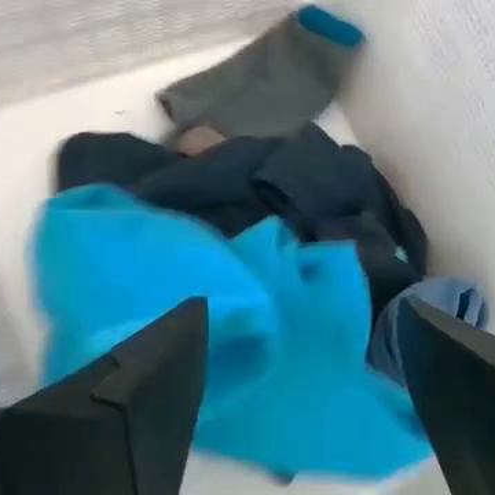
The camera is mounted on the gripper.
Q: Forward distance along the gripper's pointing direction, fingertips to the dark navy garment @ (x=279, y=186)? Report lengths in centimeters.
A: 13.5 centimeters
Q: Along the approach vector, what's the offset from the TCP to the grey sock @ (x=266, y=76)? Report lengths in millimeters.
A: 237 millimeters
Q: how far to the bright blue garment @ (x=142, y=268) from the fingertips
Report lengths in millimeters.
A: 66 millimeters
